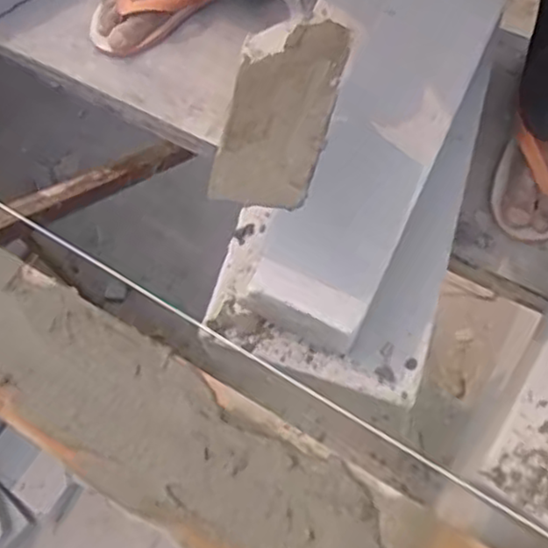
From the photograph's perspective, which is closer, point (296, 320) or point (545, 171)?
point (296, 320)

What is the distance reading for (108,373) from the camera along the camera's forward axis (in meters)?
0.551

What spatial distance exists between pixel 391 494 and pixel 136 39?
60.3 centimetres

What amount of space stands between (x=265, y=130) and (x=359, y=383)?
262 millimetres

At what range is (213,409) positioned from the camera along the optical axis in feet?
1.785

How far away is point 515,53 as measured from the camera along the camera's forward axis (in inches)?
33.34

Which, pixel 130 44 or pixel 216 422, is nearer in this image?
pixel 216 422

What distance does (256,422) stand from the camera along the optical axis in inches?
21.45

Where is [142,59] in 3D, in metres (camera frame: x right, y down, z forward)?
(-0.168, -0.275, 0.864)

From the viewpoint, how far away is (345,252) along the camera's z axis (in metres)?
0.558

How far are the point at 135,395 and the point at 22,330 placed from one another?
0.107 metres

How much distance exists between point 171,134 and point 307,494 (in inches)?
19.21

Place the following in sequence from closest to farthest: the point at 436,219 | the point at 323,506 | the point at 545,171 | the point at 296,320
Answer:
the point at 323,506
the point at 296,320
the point at 436,219
the point at 545,171

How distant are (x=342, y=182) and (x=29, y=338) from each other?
28.1 cm

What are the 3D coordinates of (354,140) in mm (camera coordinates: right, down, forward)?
(69, -117, 599)

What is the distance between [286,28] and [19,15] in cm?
55.2

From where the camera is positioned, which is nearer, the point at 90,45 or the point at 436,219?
the point at 436,219

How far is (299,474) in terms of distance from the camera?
525 mm

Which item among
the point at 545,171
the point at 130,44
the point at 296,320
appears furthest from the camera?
the point at 130,44

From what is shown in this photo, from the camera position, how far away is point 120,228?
271.8 centimetres

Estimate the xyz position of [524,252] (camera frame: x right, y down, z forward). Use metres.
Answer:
(0.267, -0.026, 0.761)

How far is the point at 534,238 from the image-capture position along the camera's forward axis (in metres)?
0.767

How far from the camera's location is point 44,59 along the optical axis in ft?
2.808
